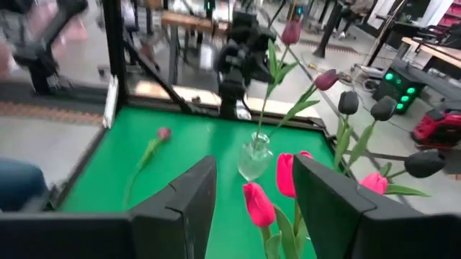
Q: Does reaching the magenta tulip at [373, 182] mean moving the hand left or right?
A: Right.
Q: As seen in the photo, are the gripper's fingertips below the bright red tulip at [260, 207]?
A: No.
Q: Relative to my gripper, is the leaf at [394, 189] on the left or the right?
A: Right.
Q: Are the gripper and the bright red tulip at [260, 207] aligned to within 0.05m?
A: No.
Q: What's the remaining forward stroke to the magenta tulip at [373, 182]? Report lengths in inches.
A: 4.6in.
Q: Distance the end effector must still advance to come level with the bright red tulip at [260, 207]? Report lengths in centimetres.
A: 8.5cm.
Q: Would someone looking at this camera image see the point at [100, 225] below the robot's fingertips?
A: Yes.
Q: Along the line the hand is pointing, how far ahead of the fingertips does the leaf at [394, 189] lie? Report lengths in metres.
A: 0.211m.
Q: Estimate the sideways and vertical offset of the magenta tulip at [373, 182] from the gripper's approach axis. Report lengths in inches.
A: Right by 5.7in; down by 3.5in.
